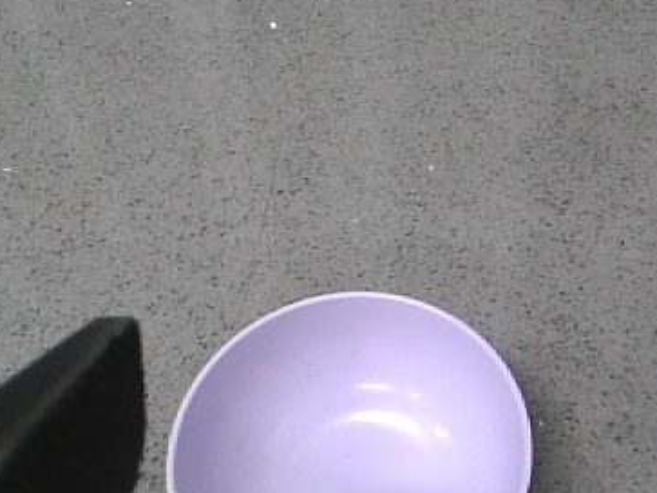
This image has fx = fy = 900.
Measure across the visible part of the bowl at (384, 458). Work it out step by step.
Real size ≈ 13.2 cm
Endpoints: (169, 458), (531, 458)
Apparent size = 531 − 169 = 362 px
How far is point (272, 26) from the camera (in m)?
0.638
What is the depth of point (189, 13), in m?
0.651
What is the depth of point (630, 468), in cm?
39.0
